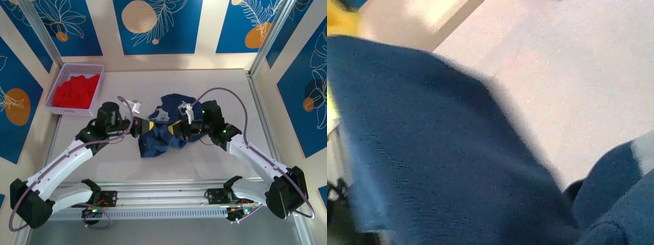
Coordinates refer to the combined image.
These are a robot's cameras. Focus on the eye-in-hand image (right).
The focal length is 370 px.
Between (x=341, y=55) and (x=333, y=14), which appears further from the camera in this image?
(x=333, y=14)

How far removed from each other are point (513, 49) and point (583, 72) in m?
0.139

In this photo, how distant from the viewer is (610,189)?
0.926 ft

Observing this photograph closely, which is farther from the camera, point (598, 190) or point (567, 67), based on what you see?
point (567, 67)

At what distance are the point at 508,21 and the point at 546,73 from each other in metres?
0.161

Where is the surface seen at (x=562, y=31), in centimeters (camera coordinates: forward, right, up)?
(50.0, 9.5, 12.1)

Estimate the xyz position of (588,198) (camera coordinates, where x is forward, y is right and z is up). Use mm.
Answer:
(287, 77, -60)

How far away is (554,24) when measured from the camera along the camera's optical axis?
20.42 inches

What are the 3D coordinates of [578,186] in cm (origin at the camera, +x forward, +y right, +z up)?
(31.8, 7.6, -5.6)

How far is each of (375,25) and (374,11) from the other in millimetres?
25

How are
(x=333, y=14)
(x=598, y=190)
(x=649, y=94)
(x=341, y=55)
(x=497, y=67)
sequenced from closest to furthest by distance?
(x=341, y=55) → (x=333, y=14) → (x=598, y=190) → (x=649, y=94) → (x=497, y=67)

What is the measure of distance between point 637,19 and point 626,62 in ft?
0.213

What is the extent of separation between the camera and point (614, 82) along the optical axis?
0.398 metres

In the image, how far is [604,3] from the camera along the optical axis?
1.586 feet

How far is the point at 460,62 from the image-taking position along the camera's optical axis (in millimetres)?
601

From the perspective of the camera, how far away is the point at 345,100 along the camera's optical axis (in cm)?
9.1

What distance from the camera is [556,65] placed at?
465 millimetres

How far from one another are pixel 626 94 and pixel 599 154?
7.2 centimetres

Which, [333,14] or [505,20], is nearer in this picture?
[333,14]

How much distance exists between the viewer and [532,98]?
45.6cm

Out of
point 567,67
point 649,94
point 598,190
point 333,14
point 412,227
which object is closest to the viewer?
point 412,227

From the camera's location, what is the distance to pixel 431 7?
0.707 metres

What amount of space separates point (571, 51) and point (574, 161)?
161 millimetres
